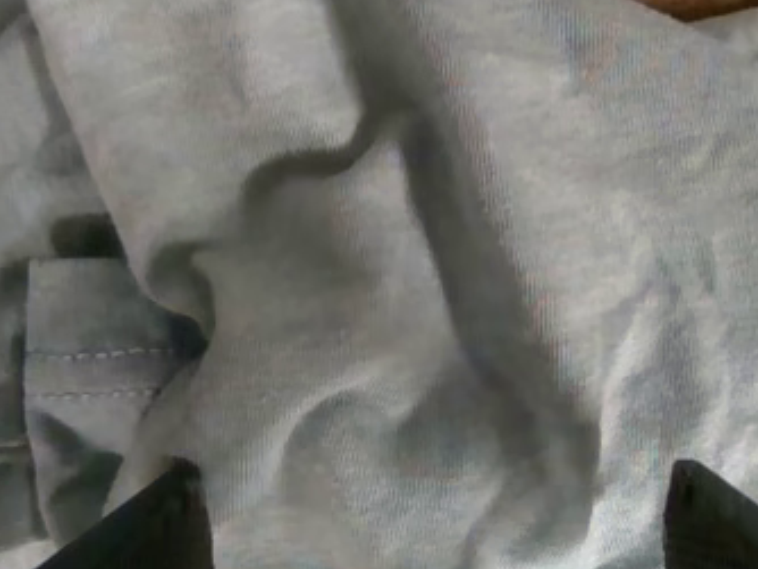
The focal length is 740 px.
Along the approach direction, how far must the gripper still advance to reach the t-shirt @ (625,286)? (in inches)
1.1
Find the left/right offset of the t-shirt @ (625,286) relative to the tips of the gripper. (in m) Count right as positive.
+0.029
